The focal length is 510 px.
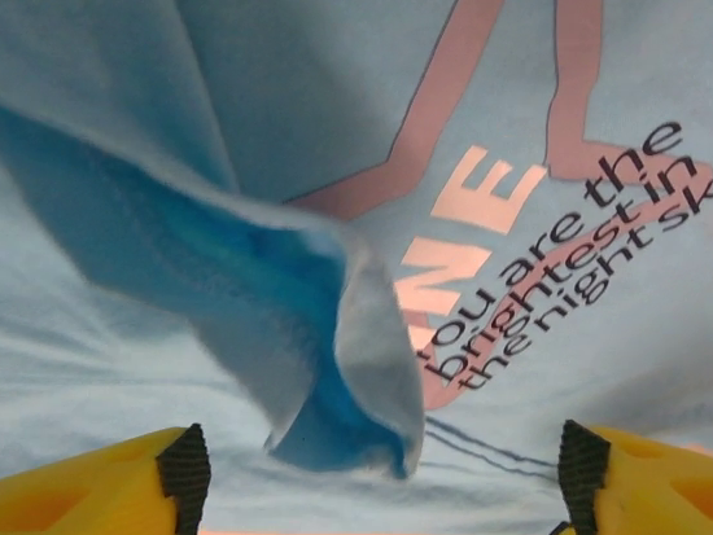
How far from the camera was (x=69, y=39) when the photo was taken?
0.283 ft

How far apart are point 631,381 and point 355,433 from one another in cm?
24.1

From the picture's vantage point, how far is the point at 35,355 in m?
0.13

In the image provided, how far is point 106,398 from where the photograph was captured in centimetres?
14.7

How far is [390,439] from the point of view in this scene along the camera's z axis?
0.343 feet

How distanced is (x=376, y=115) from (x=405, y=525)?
0.26 m

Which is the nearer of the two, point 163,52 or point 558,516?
point 163,52

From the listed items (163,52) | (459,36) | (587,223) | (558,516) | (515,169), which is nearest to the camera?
(163,52)

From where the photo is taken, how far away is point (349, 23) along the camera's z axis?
10.3cm

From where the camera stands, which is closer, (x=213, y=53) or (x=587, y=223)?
(x=213, y=53)

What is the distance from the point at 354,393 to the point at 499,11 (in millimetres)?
90

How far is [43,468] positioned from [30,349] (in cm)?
6.2

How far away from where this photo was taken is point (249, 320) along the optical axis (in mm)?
103

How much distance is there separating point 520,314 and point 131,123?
151mm

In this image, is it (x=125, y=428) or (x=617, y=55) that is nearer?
(x=617, y=55)

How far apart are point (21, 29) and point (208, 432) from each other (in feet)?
0.43

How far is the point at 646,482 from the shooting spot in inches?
2.63

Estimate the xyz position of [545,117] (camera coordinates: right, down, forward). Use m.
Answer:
(0.051, -0.041, 0.136)

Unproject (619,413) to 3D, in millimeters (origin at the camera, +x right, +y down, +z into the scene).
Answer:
(163, 91, 311)

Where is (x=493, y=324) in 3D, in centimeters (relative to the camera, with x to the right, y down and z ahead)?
(5.2, 2.2, 19.3)

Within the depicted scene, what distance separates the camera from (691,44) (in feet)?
0.45

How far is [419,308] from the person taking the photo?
169mm

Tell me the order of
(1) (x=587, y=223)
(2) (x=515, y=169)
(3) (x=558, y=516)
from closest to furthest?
1. (2) (x=515, y=169)
2. (1) (x=587, y=223)
3. (3) (x=558, y=516)
